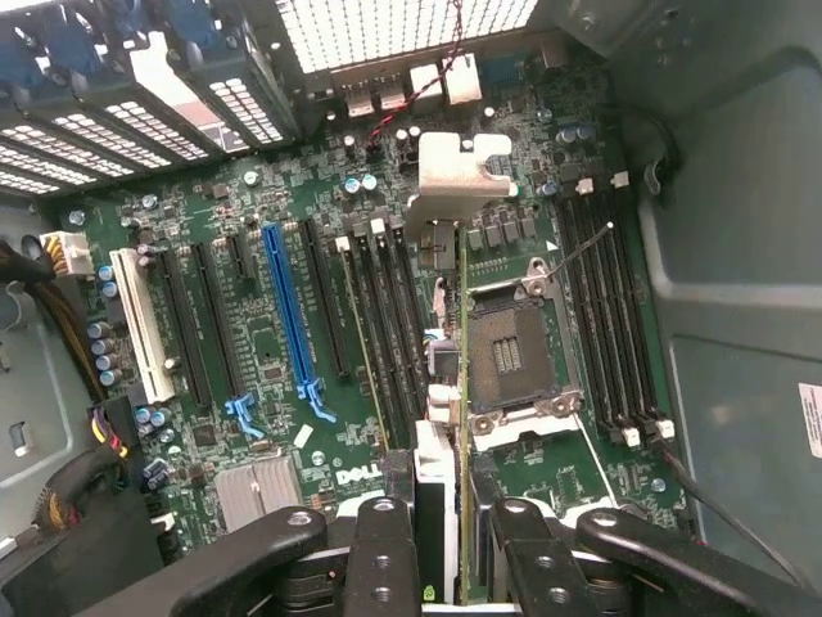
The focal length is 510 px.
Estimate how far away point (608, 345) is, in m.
0.294
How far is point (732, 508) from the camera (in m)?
0.265
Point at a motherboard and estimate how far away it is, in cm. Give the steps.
Position in the image: (301, 328)
Edges: (111, 393), (646, 280)
Span in pixels = √((646 − 111)² + (393 − 280)²) = 547 px
Actual span ≈ 31.7 cm
Distance from the camera = focal length × actual span / span in pixels = 510 × 31.7 / 547 = 29.6 cm
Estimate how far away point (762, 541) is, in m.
0.224
